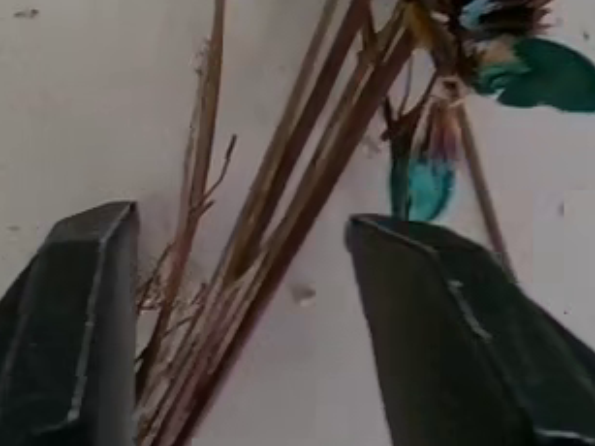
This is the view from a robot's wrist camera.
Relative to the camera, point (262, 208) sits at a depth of 0.13 m.
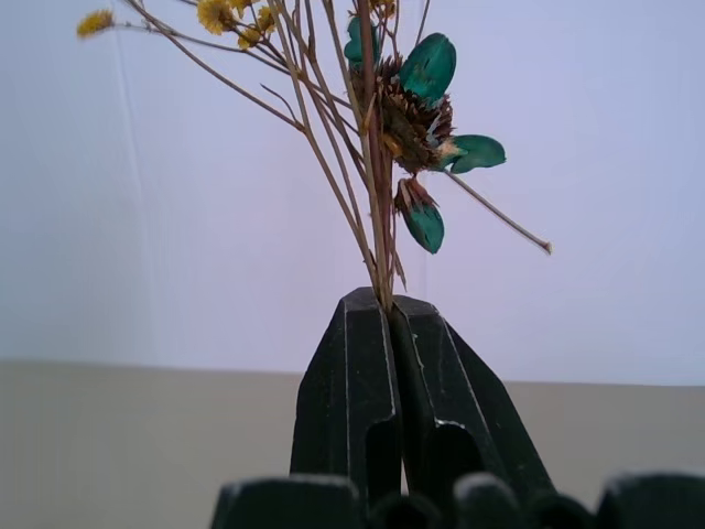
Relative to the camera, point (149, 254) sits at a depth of 0.66 m.
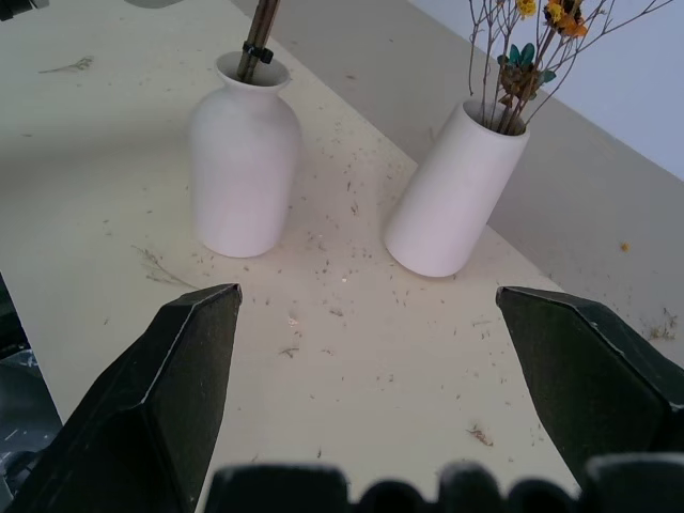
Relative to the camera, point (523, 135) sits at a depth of 0.29 m.
